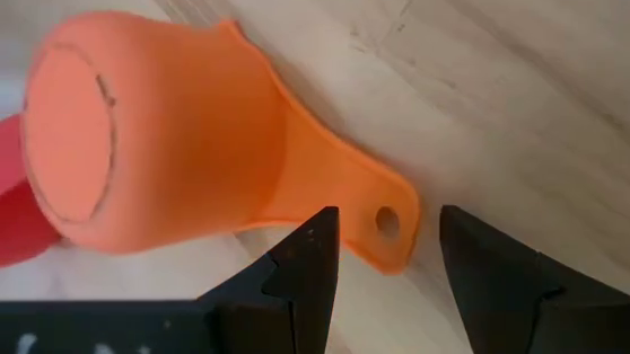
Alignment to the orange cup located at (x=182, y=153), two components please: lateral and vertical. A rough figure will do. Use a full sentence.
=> The planar move that aligns the end effector with the orange cup located at (x=182, y=153) is 6 cm to the left and 2 cm up.
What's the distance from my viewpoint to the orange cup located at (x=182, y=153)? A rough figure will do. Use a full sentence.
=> From where the picture was taken, the orange cup located at (x=182, y=153) is about 10 cm away.
